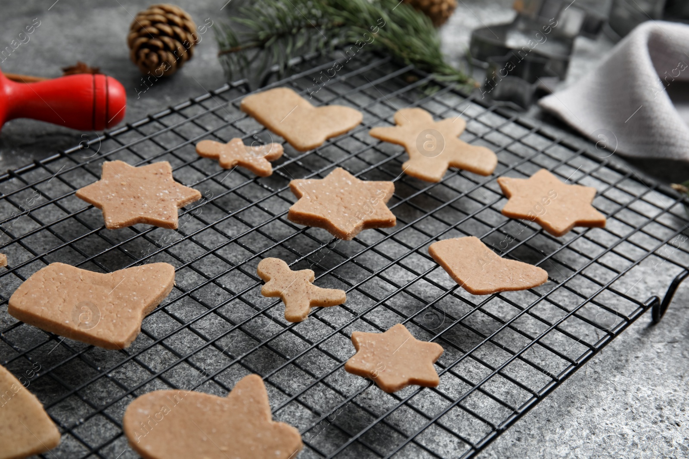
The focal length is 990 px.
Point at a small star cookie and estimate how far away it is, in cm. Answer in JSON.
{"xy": [138, 195], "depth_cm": 52.6}
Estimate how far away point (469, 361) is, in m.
0.487
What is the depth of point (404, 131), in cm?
59.9
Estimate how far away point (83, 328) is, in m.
0.454
